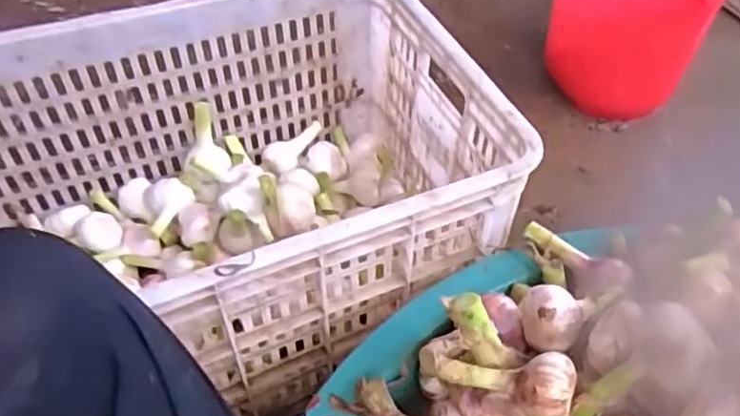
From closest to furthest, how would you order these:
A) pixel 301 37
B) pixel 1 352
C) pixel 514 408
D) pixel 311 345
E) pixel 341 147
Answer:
pixel 1 352 < pixel 514 408 < pixel 311 345 < pixel 301 37 < pixel 341 147

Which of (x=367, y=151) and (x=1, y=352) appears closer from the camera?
(x=1, y=352)

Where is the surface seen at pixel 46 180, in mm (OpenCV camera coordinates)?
(-357, -29, 799)

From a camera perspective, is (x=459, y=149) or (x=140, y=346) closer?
(x=140, y=346)

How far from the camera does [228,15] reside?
75.2cm

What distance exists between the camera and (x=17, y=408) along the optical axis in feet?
1.144

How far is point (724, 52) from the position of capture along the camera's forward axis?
4.031 feet

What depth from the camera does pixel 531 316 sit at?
0.501 metres

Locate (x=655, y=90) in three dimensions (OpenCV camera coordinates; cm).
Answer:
(44.8, -18.4, 99.3)

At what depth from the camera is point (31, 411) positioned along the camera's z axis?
13.86 inches

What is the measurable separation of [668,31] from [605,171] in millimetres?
226

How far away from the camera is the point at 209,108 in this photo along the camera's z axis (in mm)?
823

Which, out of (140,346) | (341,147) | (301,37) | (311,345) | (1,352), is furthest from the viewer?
(341,147)

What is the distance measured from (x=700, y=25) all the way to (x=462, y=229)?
0.546 metres

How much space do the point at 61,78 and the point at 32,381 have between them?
1.473 ft

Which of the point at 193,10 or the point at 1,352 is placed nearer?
the point at 1,352

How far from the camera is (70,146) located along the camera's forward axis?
78.5 cm

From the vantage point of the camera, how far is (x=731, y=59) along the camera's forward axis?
48.02 inches

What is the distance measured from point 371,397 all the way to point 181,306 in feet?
0.508

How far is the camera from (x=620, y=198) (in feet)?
3.288

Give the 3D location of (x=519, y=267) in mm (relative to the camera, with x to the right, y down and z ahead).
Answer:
(140, 55, 597)

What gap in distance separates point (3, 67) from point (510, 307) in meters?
0.532

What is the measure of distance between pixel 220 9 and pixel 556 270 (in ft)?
1.476
